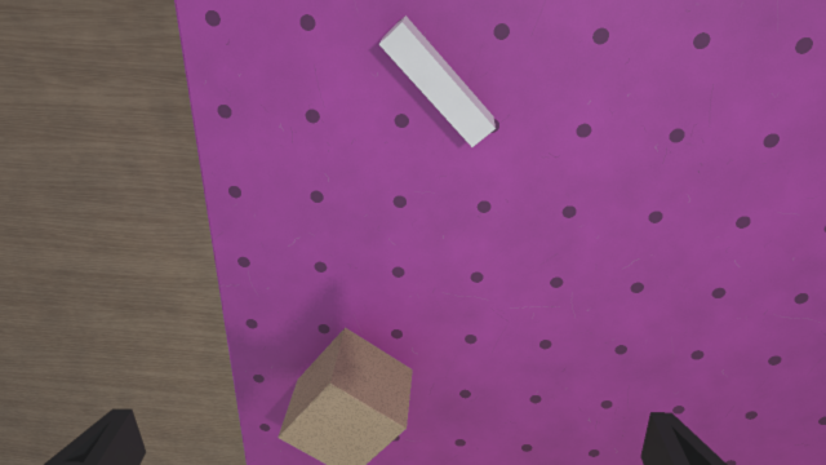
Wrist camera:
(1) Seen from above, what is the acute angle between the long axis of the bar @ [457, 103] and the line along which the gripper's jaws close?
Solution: Approximately 49°
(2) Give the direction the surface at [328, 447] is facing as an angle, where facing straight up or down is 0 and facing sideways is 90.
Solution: Approximately 0°
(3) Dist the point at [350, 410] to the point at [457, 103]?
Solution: Approximately 8.6 inches
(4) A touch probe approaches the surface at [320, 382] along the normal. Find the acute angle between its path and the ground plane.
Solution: Approximately 1°
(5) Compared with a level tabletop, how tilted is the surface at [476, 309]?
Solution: Approximately 0°
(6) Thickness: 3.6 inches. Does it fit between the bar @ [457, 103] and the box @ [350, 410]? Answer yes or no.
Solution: Yes
